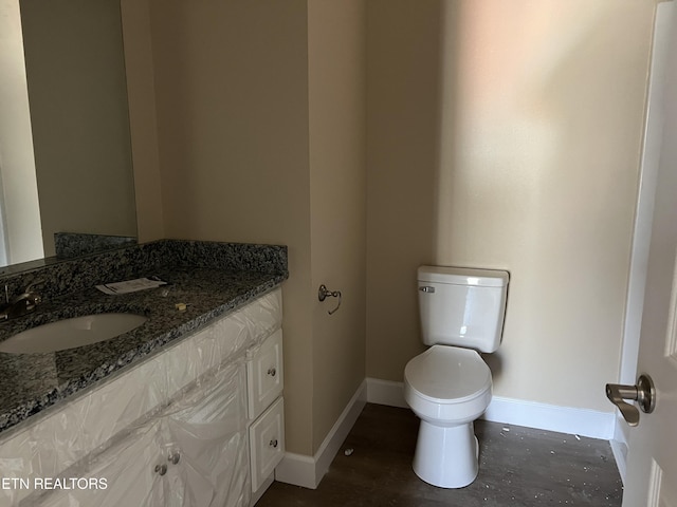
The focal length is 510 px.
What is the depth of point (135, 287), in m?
1.731
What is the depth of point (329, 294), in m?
2.029
